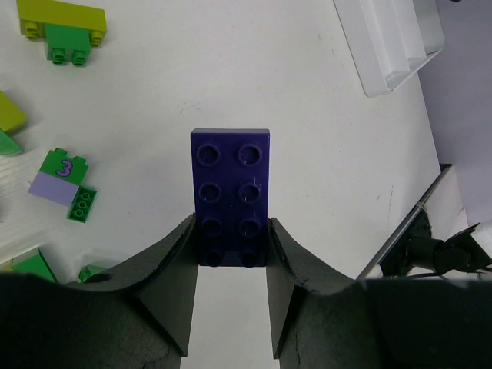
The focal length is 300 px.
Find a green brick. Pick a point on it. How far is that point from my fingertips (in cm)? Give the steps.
Where the fingertips would meet: at (233, 222), depth ~ 14.9 cm
Green brick: at (71, 169), depth ~ 25.0 cm
Ahead = object depth - fingertip depth = 25.0 - 14.9 = 10.1 cm
Right of the fingertips ~ -14.0 cm
Down from the fingertips ~ -3.2 cm
Total distance = sqrt(ahead**2 + right**2 + down**2) = sqrt(10.1**2 + (-14.0)**2 + (-3.2)**2) = 17.6 cm
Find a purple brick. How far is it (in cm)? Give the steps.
Location: (229, 157)
Edges: (194, 198), (267, 198)
Apparent span = 267 - 194 = 73 px
Real span ~ 3.0 cm
Distance = focal length * real span / apparent span = 300 * 3.0 / 73 = 12.3 cm
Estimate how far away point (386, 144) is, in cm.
58.5
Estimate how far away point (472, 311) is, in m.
0.032
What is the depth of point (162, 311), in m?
0.077
